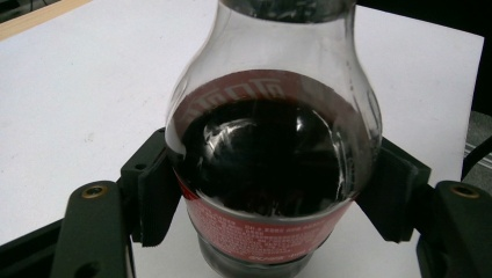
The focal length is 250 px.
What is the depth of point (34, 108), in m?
0.233
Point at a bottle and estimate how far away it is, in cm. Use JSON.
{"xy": [274, 124], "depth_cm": 6.3}
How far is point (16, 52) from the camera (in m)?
0.284
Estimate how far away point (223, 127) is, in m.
0.066
